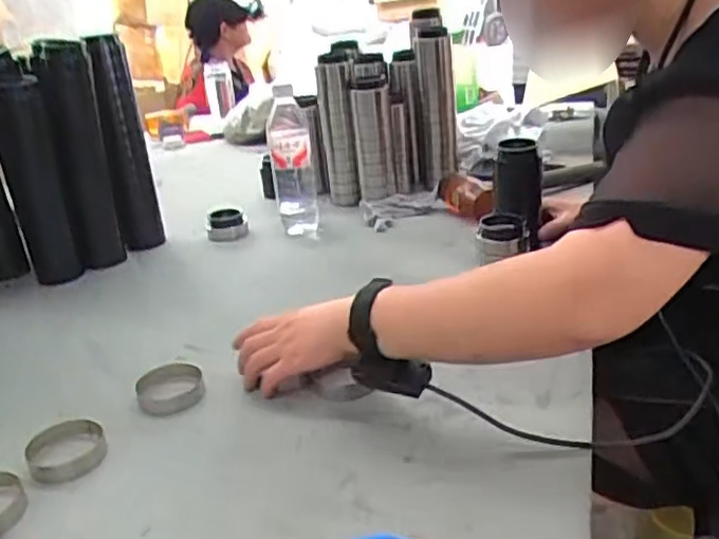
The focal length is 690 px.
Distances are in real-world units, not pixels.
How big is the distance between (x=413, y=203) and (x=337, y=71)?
0.822 ft

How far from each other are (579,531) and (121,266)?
76.8 cm

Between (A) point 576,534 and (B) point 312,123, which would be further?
(B) point 312,123

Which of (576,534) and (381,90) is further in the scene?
(381,90)

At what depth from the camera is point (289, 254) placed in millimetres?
1043

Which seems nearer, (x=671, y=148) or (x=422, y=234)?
(x=671, y=148)

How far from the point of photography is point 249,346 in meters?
0.698

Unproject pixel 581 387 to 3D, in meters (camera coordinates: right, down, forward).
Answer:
(0.203, 0.108, 0.637)

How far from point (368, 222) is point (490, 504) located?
616 mm

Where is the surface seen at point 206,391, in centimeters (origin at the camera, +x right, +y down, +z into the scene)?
(-15.6, 12.4, 70.6)

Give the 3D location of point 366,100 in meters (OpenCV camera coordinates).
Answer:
(0.011, -0.258, 1.061)

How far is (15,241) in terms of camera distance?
40.72 inches

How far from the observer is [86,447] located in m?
0.618

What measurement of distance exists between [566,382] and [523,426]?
5.7 cm

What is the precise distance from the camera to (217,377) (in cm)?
72.8

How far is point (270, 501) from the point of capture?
1.819 ft

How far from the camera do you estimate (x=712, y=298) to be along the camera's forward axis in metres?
0.646

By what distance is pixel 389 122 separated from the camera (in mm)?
1121

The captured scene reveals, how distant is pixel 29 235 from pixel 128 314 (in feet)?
0.931

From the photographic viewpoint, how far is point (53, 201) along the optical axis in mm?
993

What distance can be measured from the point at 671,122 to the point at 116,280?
2.461ft

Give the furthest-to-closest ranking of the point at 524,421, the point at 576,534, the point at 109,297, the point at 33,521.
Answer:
the point at 109,297
the point at 524,421
the point at 33,521
the point at 576,534

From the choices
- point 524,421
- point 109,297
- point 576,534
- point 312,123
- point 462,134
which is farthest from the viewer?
point 462,134
